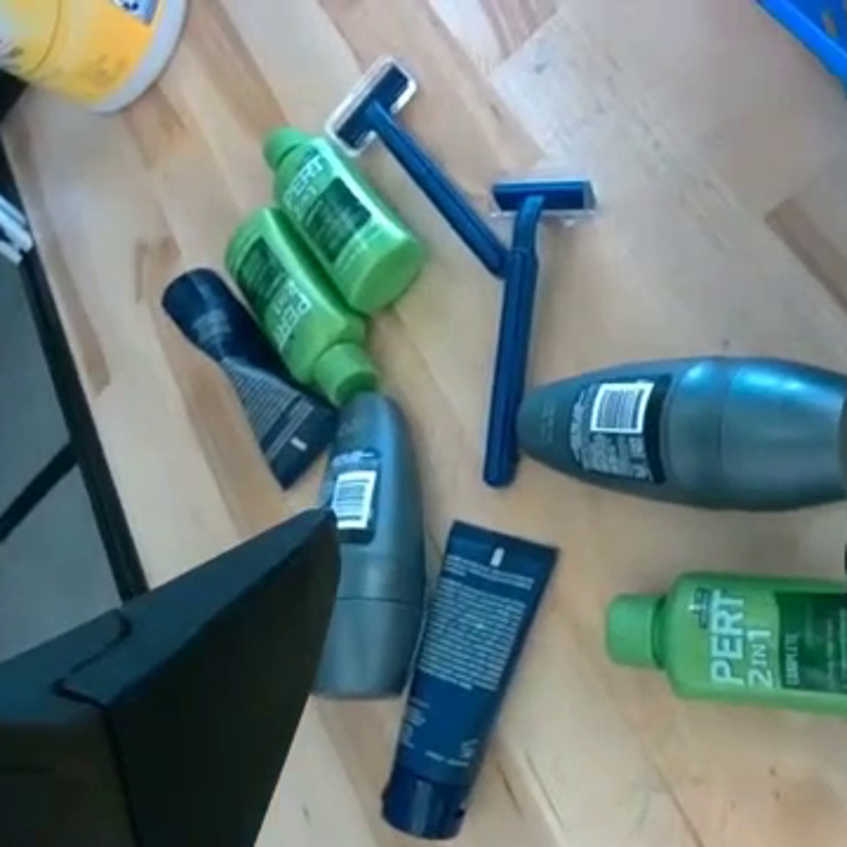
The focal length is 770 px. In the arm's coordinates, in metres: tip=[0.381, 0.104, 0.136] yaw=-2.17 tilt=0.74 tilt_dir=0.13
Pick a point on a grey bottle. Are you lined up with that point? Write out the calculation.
Grey bottle: at (714, 434)
Spot straight below the gripper: (826, 551)
Error right in the image ~ -0.019 m
Error up in the image ~ 0.032 m
Image right, in the arm's axes = (cos(yaw), sin(yaw)) = (cos(-2.17), sin(-2.17)) = (-0.564, -0.826)
Image up, in the arm's axes = (-sin(yaw), cos(yaw)) = (0.826, -0.564)
Move = error right * image right + error up * image up = -0.019 * (-0.564, -0.826) + 0.032 * (0.826, -0.564) = (0.037, -0.002) m
Goal = tip + move = (0.381, 0.104) + (0.037, -0.002) = (0.418, 0.102) m
Length of the move = sqrt(0.037**2 + (-0.002)**2) = 0.037 m
Lined up (within 0.02 m)? 0.037 >= 0.02, so no
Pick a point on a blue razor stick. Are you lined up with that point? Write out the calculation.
Blue razor stick: at (363, 121)
Spot straight below the gripper: (826, 551)
Error right in the image ~ -0.178 m
Error up in the image ~ 0.185 m
Image right, in the arm's axes = (cos(yaw), sin(yaw)) = (cos(-2.17), sin(-2.17)) = (-0.564, -0.826)
Image up, in the arm's axes = (-sin(yaw), cos(yaw)) = (0.826, -0.564)
Move = error right * image right + error up * image up = -0.178 * (-0.564, -0.826) + 0.185 * (0.826, -0.564) = (0.253, 0.043) m
Goal = tip + move = (0.381, 0.104) + (0.253, 0.043) = (0.634, 0.147) m
Length of the move = sqrt(0.253**2 + 0.043**2) = 0.257 m
Lined up (within 0.02 m)? 0.257 >= 0.02, so no
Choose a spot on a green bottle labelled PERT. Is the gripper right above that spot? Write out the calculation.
Green bottle labelled PERT: at (311, 325)
Spot straight below the gripper: (826, 551)
Error right in the image ~ -0.185 m
Error up in the image ~ 0.089 m
Image right, in the arm's axes = (cos(yaw), sin(yaw)) = (cos(-2.17), sin(-2.17)) = (-0.564, -0.826)
Image up, in the arm's axes = (-sin(yaw), cos(yaw)) = (0.826, -0.564)
Move = error right * image right + error up * image up = -0.185 * (-0.564, -0.826) + 0.089 * (0.826, -0.564) = (0.178, 0.103) m
Goal = tip + move = (0.381, 0.104) + (0.178, 0.103) = (0.559, 0.207) m
Length of the move = sqrt(0.178**2 + 0.103**2) = 0.206 m
Lined up (within 0.02 m)? 0.206 >= 0.02, so no
